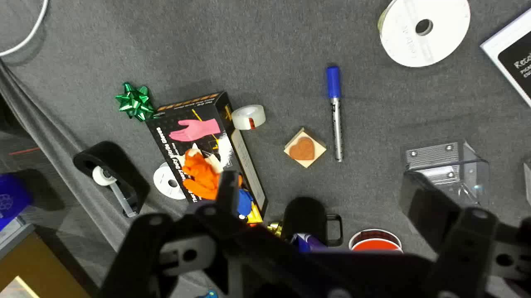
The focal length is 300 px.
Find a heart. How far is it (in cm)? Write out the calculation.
Location: (303, 149)
Edge pixels: (289, 149), (314, 149)
Size in pixels = 314 - 289 = 25 px
Physical size: about 4.2 cm
Depth = focal length * physical size / size in pixels = 300 * 4.2 / 25 = 50.4 cm
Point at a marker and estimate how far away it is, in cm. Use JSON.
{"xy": [332, 70], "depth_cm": 44.1}
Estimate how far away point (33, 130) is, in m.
0.629
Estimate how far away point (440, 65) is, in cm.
42.4
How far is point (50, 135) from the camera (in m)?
0.635
